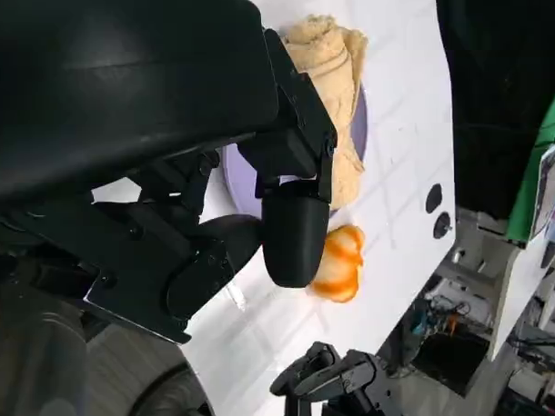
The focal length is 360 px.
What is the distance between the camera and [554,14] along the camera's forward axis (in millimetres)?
665

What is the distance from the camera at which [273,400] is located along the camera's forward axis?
0.484 meters

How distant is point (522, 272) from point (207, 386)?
1.142 meters

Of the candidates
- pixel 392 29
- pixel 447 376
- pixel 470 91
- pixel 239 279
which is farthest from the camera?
pixel 447 376

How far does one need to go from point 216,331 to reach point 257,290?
0.202ft

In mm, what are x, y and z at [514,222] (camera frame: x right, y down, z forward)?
(626, 40, 926)

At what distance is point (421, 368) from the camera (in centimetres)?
205.2

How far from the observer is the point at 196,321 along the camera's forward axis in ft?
1.160

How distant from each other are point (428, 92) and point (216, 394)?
517 mm

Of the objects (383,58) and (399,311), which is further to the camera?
(399,311)

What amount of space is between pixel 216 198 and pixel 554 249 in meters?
1.462

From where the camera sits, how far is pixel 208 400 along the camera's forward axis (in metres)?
0.398

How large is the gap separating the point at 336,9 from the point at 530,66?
59.3cm

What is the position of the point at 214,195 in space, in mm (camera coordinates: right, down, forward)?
(-58, -11, 332)

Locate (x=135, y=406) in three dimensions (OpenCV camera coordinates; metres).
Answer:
(-0.406, 0.570, 1.012)

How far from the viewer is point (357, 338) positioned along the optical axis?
605 mm

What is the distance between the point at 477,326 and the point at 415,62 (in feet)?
6.869

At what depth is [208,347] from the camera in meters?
0.377

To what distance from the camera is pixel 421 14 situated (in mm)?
483

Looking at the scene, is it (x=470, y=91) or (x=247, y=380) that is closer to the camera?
(x=247, y=380)

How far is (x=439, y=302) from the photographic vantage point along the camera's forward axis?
2166 millimetres

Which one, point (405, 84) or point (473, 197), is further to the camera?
point (473, 197)

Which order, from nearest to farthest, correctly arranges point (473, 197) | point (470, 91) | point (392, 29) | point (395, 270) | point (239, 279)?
point (239, 279) → point (392, 29) → point (395, 270) → point (470, 91) → point (473, 197)
